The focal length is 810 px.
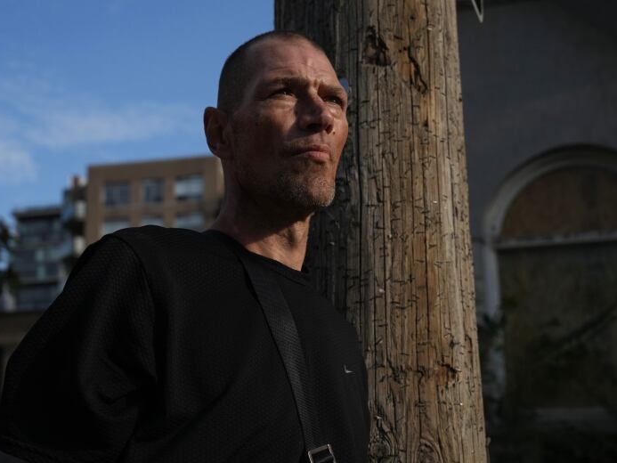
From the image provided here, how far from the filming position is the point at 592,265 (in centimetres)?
868

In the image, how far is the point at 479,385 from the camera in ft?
8.22

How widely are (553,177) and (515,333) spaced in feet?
6.00

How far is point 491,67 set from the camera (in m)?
9.45

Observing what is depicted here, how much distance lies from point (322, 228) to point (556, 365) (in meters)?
6.17

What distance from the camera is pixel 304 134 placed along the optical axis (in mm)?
2160

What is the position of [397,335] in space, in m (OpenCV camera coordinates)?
(0.27, 0.31, 2.42)

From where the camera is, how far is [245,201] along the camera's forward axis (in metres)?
2.21

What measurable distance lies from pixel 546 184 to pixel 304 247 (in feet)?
23.9

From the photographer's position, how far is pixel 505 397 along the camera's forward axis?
766 cm

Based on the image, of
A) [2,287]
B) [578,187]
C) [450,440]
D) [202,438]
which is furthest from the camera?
[2,287]

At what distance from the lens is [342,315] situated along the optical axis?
2469mm

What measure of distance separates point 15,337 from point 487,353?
37.6 m

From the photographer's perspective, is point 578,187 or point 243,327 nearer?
point 243,327

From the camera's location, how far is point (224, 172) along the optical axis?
2344mm

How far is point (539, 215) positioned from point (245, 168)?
727cm

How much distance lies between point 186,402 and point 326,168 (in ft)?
2.46

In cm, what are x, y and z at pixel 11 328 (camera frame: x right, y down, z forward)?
(-1507, 494, 4087)

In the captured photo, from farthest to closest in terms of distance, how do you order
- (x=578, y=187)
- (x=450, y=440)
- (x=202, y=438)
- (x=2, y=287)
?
1. (x=2, y=287)
2. (x=578, y=187)
3. (x=450, y=440)
4. (x=202, y=438)

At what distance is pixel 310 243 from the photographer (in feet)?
8.86

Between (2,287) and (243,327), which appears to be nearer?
(243,327)

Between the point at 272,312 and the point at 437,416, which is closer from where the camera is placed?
the point at 272,312

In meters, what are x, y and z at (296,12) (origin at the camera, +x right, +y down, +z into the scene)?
(-0.04, -0.77, 2.84)
